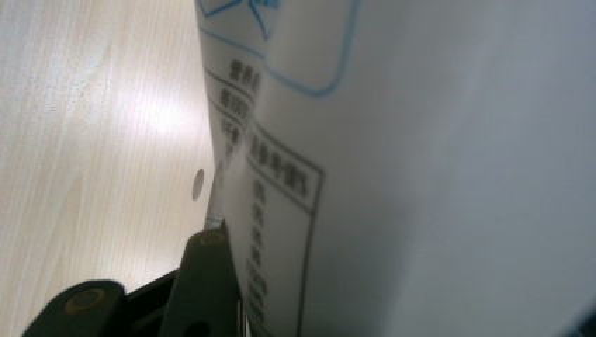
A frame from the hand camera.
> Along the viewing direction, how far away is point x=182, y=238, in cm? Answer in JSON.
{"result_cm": 40.4}
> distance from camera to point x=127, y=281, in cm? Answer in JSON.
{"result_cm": 27.3}
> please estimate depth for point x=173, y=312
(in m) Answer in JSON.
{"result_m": 0.063}
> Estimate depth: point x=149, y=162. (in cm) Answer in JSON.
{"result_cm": 27.8}
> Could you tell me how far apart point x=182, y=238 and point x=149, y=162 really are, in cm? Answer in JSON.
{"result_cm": 16.1}
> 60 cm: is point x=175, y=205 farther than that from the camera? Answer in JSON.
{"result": false}
